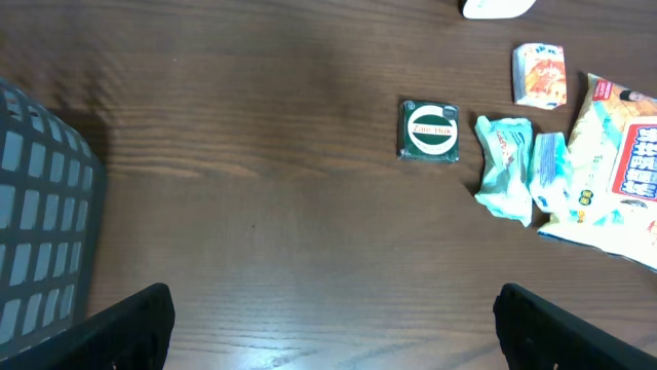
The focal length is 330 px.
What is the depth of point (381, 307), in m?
0.357
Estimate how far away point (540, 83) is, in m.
0.384
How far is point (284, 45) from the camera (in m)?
0.394
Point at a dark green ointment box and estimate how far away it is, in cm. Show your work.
Location: (427, 143)
Endpoints: (398, 132), (457, 132)
Size in pixels = 457 - 398 = 59 px
Real size ≈ 6.5 cm
Distance from the camera = focal length * real size / size in pixels = 330 * 6.5 / 59 = 36.4 cm
